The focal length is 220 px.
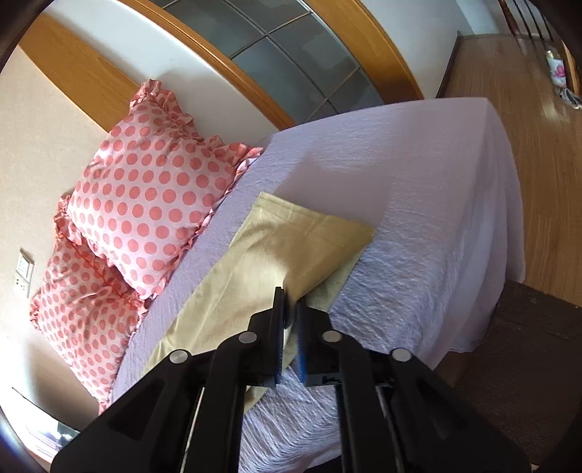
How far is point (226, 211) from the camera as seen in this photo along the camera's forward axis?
0.390 m

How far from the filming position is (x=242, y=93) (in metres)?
0.596

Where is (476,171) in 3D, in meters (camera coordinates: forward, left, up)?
(0.103, -0.120, 0.042)

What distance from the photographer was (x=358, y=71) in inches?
45.27

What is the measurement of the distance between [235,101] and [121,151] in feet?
1.249

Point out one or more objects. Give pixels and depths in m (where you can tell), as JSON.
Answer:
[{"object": "bed", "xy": [418, 181], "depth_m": 0.136}, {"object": "pillows", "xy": [152, 196], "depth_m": 0.386}, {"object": "stitched cuff", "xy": [320, 229], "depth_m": 0.174}, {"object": "wooden floor", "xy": [527, 127]}, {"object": "frosted glass panel", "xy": [291, 47]}]

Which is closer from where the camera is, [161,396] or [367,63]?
[161,396]

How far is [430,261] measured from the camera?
0.334 ft

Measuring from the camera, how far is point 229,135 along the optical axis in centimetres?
61.8

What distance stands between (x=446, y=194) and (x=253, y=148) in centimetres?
44.9

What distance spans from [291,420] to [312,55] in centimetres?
145.6

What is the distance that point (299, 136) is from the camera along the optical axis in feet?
1.219

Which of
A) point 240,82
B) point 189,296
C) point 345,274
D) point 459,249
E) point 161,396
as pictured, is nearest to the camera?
point 161,396

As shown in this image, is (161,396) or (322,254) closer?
(161,396)

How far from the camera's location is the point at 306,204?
219mm

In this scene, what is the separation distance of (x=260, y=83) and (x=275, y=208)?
0.984 metres

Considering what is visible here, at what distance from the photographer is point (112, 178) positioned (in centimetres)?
37.1

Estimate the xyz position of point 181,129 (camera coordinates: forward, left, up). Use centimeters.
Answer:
(47.9, 27.9, 27.2)
